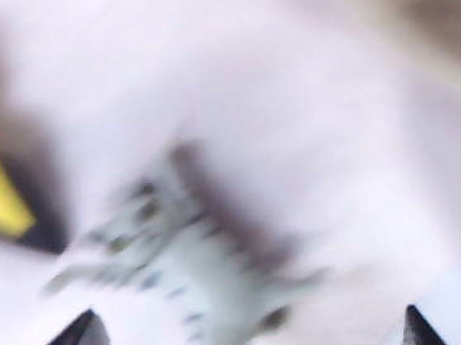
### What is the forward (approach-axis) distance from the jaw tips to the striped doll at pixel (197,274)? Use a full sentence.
Along the tool axis, the striped doll at pixel (197,274) sits beyond the tool tip by 4.2 centimeters.

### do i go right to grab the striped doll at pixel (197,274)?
No.

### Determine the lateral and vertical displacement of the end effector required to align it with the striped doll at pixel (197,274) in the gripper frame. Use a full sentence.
It's 2.2 centimeters left and 4.0 centimeters down in the gripper's frame.

